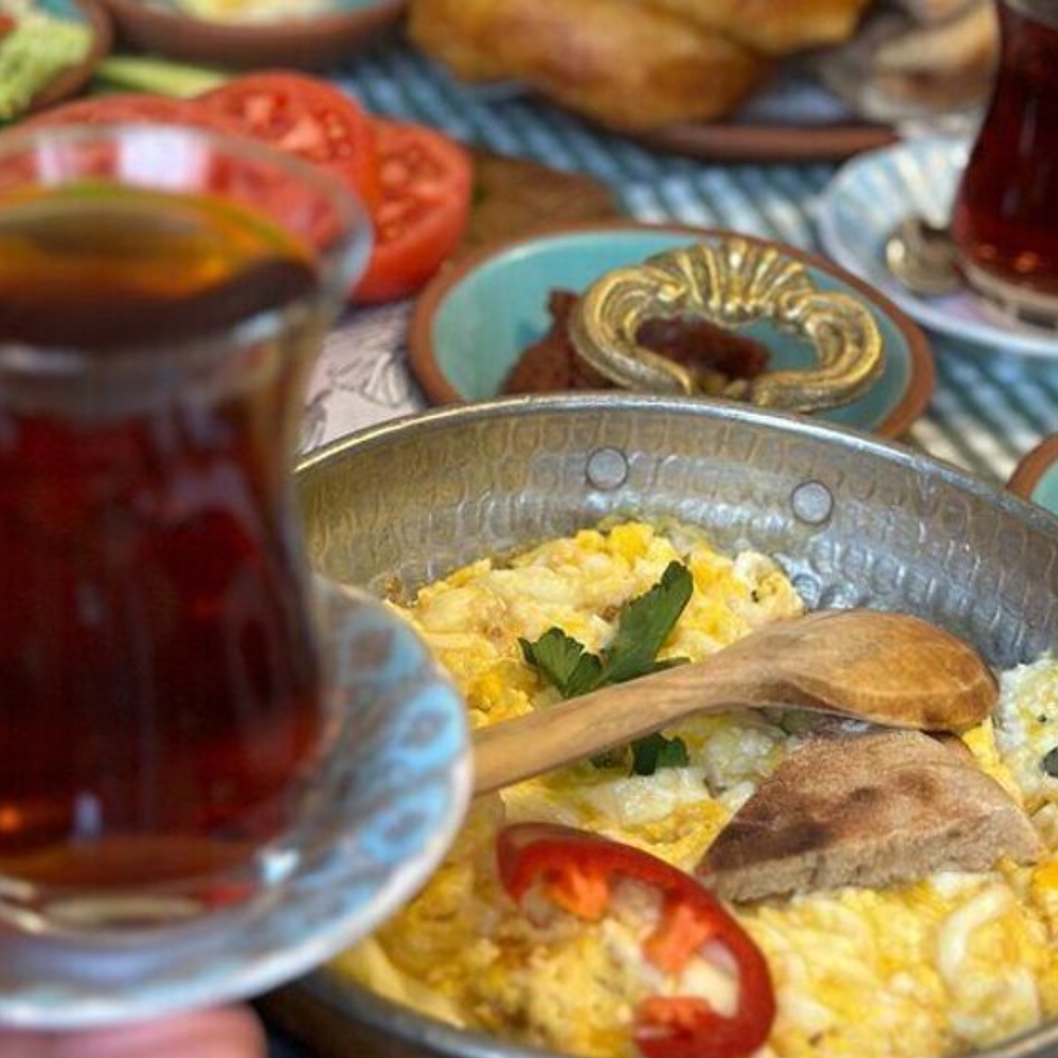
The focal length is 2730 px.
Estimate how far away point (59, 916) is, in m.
0.376
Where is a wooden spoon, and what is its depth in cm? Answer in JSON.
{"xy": [753, 682], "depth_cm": 46.3}
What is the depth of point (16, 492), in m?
0.367
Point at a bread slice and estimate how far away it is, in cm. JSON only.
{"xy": [867, 817], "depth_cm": 45.0}
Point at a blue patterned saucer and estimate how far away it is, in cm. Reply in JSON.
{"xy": [965, 316], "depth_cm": 68.8}
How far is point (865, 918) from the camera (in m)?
0.447
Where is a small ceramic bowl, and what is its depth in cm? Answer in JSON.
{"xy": [572, 259], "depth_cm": 67.5}
